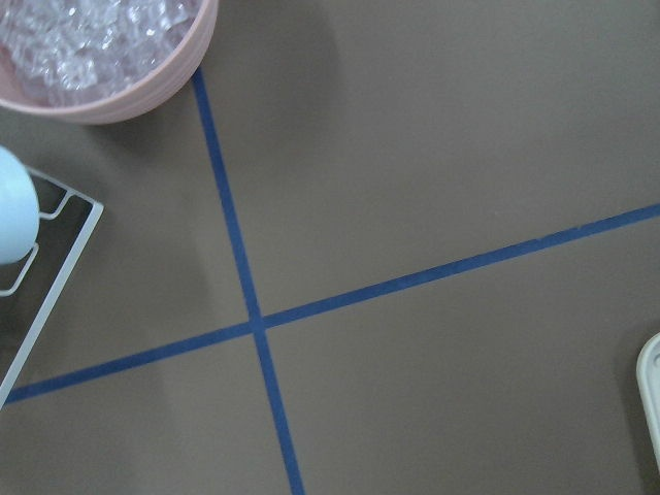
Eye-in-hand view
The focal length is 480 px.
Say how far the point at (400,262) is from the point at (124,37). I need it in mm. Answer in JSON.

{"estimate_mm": 265}

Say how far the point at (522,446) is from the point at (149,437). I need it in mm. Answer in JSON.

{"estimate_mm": 291}

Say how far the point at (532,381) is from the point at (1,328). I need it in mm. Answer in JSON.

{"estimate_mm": 425}

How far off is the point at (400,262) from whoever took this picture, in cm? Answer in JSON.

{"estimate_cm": 38.6}

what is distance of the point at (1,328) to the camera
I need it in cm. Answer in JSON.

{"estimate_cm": 38.5}

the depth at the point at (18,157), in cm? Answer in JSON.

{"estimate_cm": 39.9}

